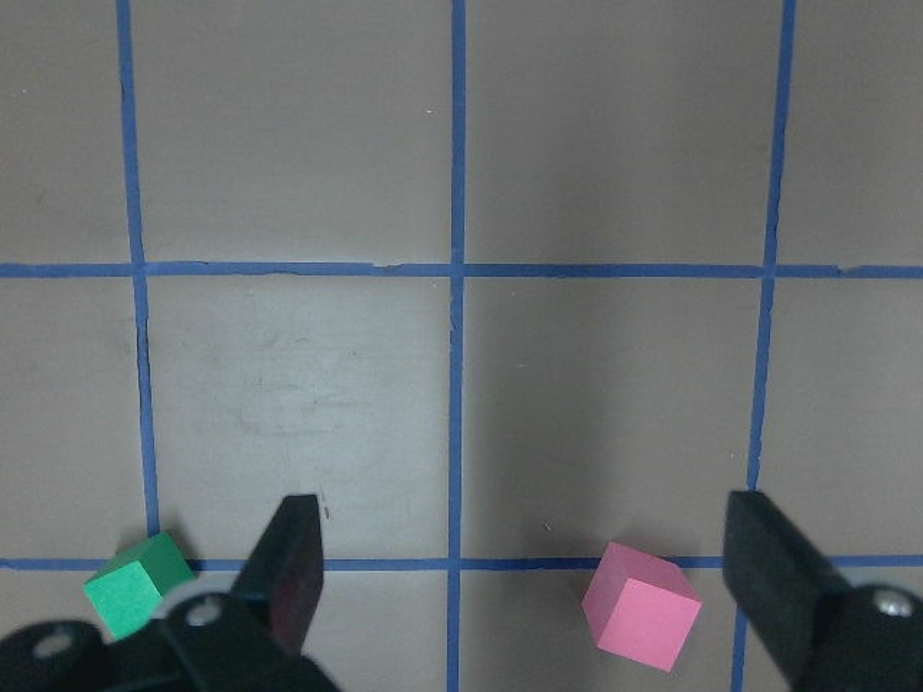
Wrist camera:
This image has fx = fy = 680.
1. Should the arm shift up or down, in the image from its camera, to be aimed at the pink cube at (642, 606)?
Camera frame says down.
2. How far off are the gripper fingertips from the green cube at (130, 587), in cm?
Distance is 44.1 cm.
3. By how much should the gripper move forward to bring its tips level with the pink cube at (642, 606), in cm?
That'd be 29.2 cm.
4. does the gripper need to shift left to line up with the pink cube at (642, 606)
no
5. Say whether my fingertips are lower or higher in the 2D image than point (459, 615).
In the 2D image, the fingertips appear higher than point (459, 615).
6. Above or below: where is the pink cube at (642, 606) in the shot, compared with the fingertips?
In the shot, the pink cube at (642, 606) is below the fingertips.
